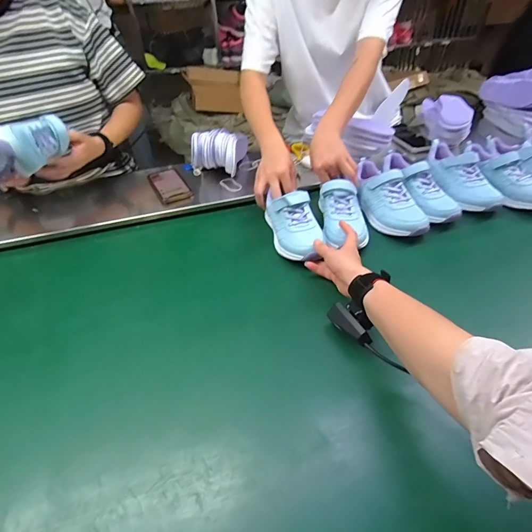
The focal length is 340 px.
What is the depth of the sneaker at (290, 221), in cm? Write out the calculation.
Opposite edges: (283, 195), (305, 260)
Actual size across the view: about 13.4 cm
Size in the image = sqrt((305 - 283)^2 + (260 - 195)^2) = 69 px
Depth = focal length * actual size / size in the image = 340 * 13.4 / 69 = 66.0 cm
